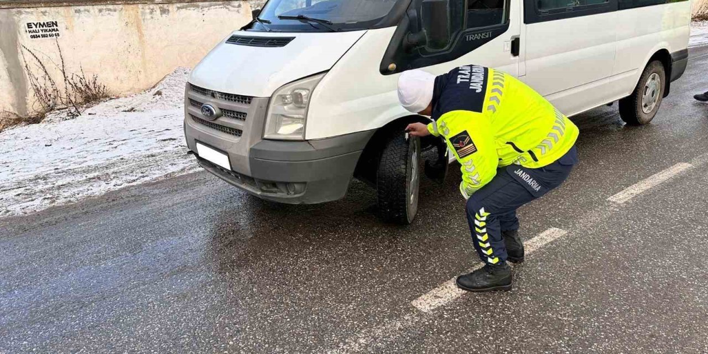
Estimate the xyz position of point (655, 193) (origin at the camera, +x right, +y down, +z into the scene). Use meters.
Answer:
(2.49, 0.14, 4.07)

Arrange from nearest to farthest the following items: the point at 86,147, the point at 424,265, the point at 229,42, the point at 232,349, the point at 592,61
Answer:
the point at 232,349 → the point at 424,265 → the point at 229,42 → the point at 592,61 → the point at 86,147

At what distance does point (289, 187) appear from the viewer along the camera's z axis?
335 cm

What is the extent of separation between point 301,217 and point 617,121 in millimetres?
4577

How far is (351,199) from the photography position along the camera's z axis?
430 cm

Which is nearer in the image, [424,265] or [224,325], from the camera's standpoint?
[224,325]

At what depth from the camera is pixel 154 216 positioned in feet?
13.6

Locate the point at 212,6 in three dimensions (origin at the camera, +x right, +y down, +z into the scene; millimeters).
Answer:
(-2894, -3480, 10062)

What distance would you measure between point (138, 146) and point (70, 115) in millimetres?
2751

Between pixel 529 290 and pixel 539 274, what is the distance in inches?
8.0

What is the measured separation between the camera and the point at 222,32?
33.9 feet

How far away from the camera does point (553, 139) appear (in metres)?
2.69

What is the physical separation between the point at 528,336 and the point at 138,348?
2.01 meters

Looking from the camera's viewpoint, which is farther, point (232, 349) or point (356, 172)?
point (356, 172)

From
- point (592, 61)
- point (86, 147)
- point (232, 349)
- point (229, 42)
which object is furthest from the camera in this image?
point (86, 147)

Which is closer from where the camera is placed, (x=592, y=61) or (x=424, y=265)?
(x=424, y=265)

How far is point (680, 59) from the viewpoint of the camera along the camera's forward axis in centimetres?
614

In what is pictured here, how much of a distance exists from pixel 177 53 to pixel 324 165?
784cm

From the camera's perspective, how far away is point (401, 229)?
370 cm

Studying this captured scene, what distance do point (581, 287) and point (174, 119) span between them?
21.4 feet

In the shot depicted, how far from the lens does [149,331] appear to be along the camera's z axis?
2678mm

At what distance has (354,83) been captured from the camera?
3.25 meters

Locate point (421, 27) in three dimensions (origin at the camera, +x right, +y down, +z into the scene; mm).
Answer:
(477, -1049, 3471)
